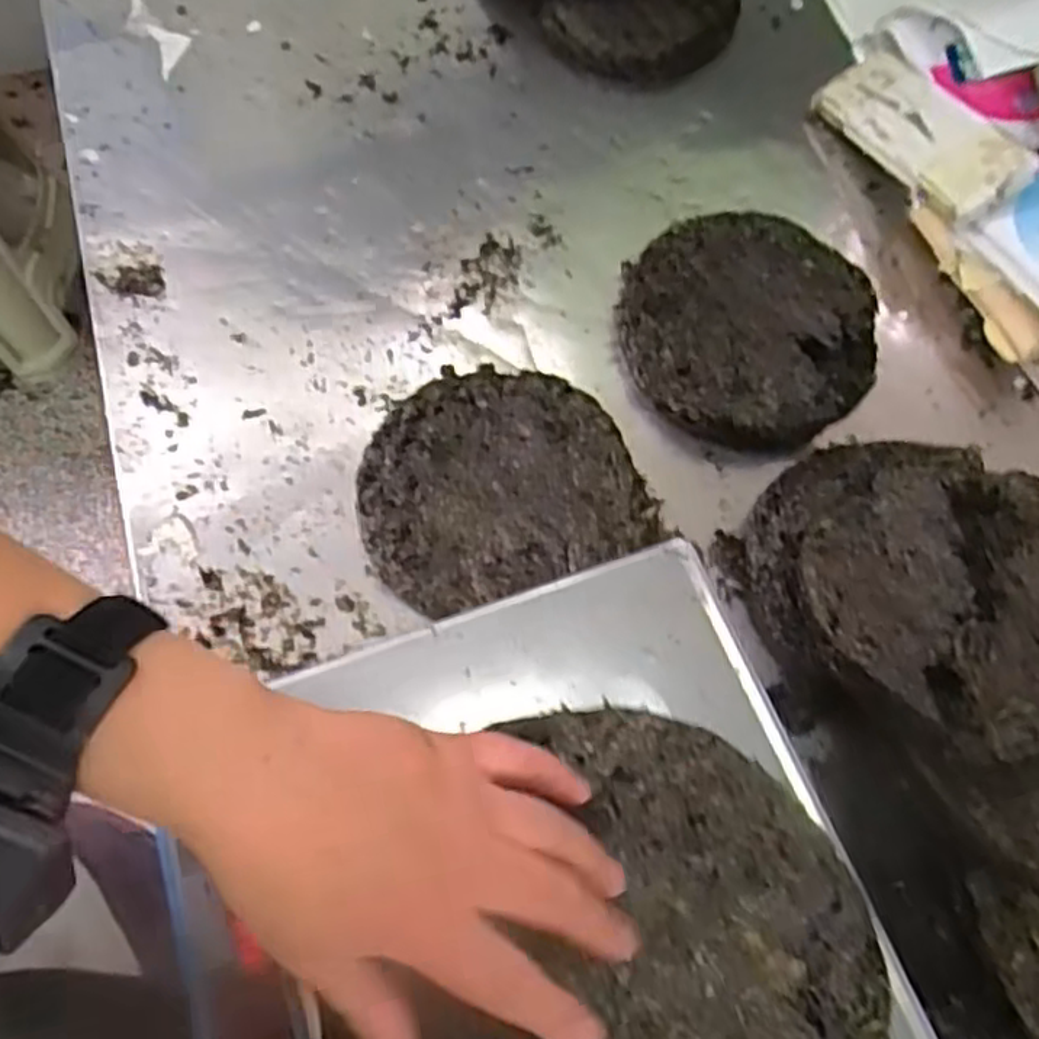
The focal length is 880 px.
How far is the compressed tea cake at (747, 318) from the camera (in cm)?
68.1
